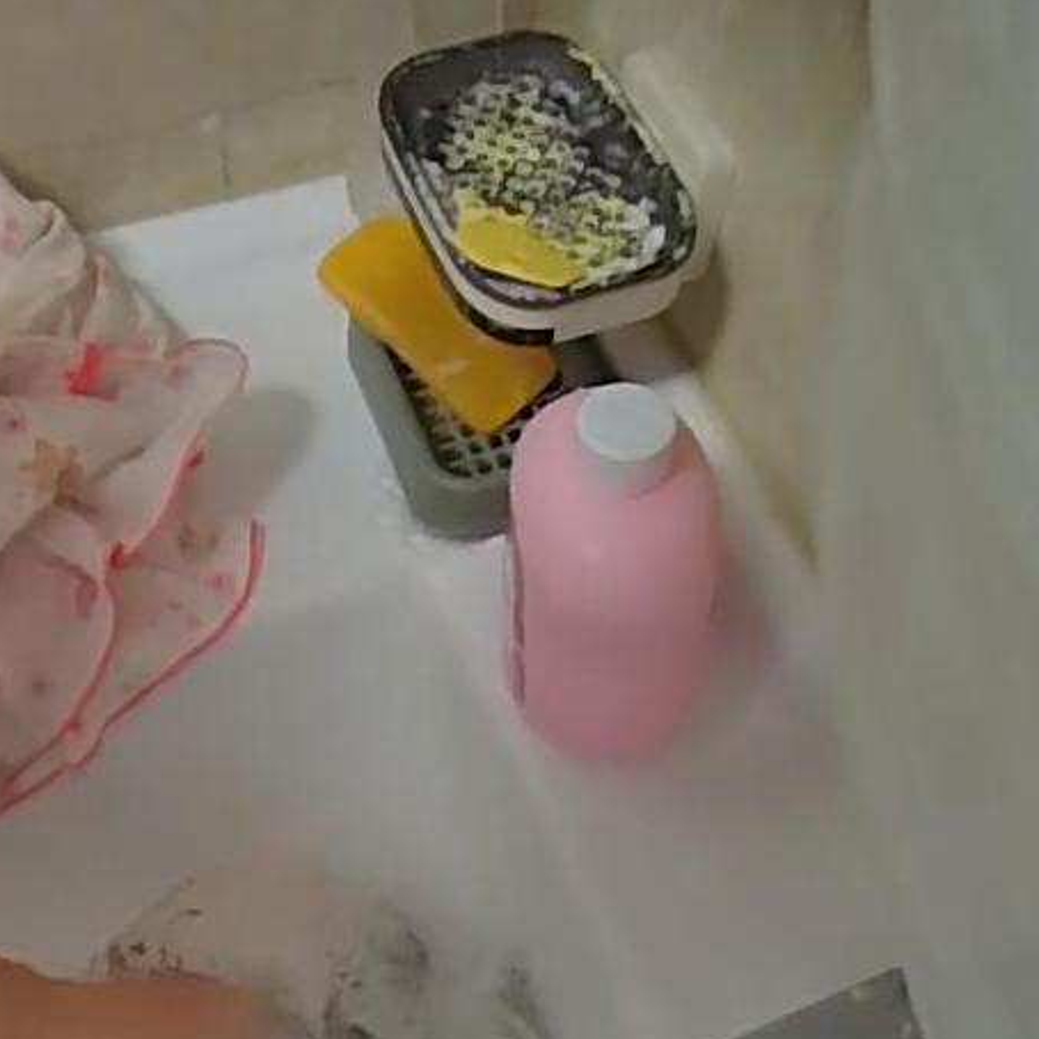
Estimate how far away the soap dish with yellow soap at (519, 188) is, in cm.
49.1
